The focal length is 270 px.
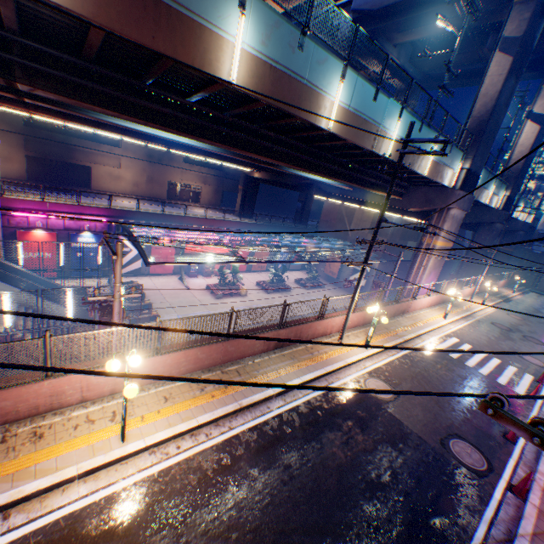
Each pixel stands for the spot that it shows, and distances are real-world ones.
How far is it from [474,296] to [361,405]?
26.9 m

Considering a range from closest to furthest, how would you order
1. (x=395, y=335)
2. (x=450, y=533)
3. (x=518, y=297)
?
(x=450, y=533), (x=395, y=335), (x=518, y=297)

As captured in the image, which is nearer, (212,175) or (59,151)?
(59,151)

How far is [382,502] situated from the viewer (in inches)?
267

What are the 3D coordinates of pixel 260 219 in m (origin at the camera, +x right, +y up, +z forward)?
(-2.07, 9.45, 49.16)

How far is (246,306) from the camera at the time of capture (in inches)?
1135

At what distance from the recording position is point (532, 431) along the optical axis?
1981 millimetres

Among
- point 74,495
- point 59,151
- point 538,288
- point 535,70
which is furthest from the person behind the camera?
point 538,288

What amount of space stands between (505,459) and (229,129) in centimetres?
1637

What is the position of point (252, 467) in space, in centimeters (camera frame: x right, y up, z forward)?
(-49, -498, 692)

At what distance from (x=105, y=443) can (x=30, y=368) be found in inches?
231

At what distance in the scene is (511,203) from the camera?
3114 cm

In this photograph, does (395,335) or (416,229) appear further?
(395,335)

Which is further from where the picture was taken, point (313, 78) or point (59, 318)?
point (313, 78)

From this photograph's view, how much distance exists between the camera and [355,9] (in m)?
27.1

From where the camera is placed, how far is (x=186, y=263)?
1814 centimetres

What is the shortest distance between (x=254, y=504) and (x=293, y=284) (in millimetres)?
33004

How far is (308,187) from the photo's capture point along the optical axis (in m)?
34.8

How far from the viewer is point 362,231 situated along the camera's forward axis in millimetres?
38844

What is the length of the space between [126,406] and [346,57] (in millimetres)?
14210

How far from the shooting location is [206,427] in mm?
7688

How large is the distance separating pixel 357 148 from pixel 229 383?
618 inches

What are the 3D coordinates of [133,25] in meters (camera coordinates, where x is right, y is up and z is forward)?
(-3.52, 6.28, 6.94)
